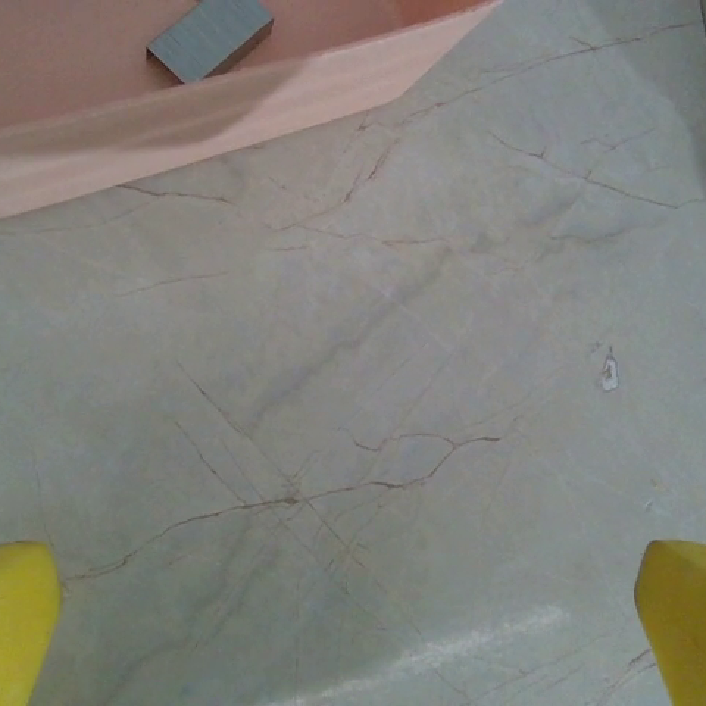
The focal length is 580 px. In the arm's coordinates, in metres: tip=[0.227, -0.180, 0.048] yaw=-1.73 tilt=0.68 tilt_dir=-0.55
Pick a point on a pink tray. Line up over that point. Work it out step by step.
Pink tray: at (22, 103)
Going straight down, the gripper lands at: (301, 544)
Offset right in the image ~ -0.061 m
Offset up in the image ~ 0.089 m
Image right, in the arm's axes = (cos(yaw), sin(yaw)) = (cos(-1.73), sin(-1.73)) = (-0.159, -0.987)
Image up, in the arm's axes = (-sin(yaw), cos(yaw)) = (0.987, -0.159)
Move = offset right * image right + offset up * image up = -0.061 * (-0.159, -0.987) + 0.089 * (0.987, -0.159) = (0.098, 0.046) m
Target = tip + move = (0.227, -0.180) + (0.098, 0.046) = (0.325, -0.134) m
Length of the move = sqrt(0.098**2 + 0.046**2) = 0.108 m
Lined up before the move (within 0.02 m)? 0.108 >= 0.02, so no
